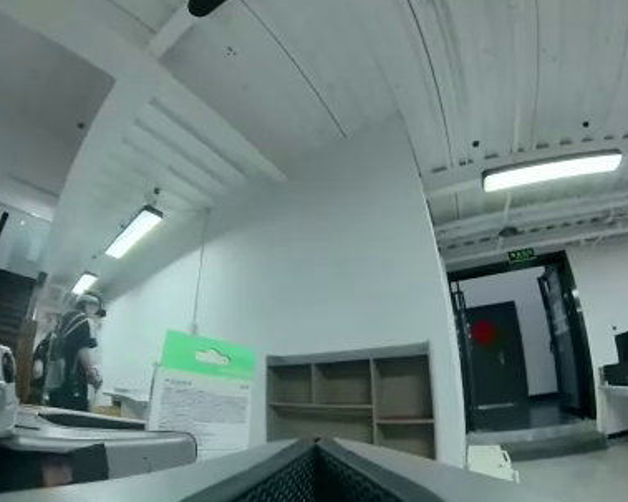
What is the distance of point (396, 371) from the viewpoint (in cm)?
101.0

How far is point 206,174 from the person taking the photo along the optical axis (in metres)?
2.140

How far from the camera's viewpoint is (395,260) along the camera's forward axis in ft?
4.126

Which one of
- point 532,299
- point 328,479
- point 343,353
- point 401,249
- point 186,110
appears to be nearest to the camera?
point 328,479

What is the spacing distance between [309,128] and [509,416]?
5536 mm

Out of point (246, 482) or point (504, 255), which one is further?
point (504, 255)

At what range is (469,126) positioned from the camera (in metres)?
1.689

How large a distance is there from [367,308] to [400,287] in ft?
0.654

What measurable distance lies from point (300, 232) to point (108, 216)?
7.513 feet

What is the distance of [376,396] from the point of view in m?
0.925

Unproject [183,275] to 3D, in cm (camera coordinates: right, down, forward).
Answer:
(-128.1, 20.2, 230.5)

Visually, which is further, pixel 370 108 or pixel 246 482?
pixel 370 108

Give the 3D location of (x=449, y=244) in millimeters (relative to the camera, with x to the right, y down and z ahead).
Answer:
(1808, -147, 3135)

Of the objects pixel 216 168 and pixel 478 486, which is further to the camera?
pixel 216 168

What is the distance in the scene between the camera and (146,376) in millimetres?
2084

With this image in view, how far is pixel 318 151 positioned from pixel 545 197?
2.365m

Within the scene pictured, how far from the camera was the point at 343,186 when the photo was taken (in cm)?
165.5

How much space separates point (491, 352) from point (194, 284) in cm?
529.5

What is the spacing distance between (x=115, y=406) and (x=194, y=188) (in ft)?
6.629

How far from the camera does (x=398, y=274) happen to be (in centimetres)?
121.8

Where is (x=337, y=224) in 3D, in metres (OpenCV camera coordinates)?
(0.140, -0.164, 1.548)

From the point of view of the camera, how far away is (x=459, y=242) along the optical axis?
3.076 meters

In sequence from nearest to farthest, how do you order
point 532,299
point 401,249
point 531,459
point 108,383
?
point 401,249 < point 531,459 < point 108,383 < point 532,299
